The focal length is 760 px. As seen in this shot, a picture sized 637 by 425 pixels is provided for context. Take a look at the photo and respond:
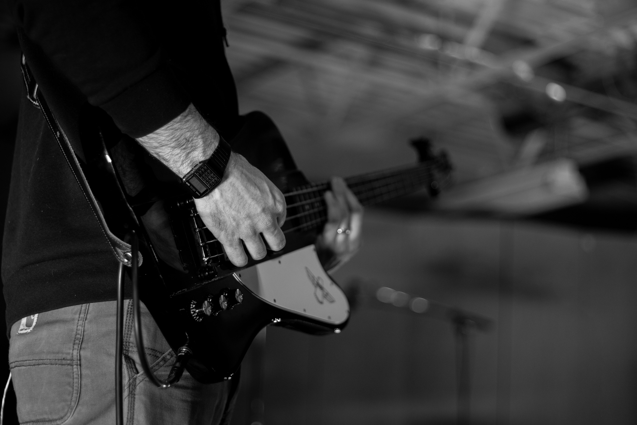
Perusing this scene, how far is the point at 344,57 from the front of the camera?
6322mm

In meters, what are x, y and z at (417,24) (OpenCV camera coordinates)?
(0.74, -1.41, 5.68)

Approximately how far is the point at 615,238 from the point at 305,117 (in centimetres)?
404

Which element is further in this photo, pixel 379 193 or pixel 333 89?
pixel 333 89

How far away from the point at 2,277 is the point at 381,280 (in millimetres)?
6788

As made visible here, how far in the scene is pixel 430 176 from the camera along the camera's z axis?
234 cm

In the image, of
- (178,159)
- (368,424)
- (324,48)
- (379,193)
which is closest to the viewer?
(178,159)

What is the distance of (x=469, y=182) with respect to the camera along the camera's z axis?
23.6ft

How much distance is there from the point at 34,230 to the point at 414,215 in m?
7.34

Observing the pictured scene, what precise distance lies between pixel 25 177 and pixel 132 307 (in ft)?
0.96

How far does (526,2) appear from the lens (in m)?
5.42

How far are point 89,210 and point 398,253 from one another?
7.12 metres

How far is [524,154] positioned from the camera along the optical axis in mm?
7355

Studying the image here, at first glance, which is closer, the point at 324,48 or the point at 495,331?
the point at 324,48

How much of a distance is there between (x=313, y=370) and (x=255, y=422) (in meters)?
1.52

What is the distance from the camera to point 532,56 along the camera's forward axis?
5.10 metres

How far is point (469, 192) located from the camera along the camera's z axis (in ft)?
23.5

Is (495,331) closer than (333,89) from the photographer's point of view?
No

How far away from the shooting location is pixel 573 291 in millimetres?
8829

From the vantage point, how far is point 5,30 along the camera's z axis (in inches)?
221

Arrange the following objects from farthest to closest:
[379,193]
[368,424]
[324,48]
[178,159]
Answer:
[368,424] > [324,48] > [379,193] > [178,159]

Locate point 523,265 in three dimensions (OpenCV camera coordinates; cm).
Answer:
(234, 60, 873)

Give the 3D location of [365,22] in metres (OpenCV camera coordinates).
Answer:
(0.35, -1.41, 5.65)
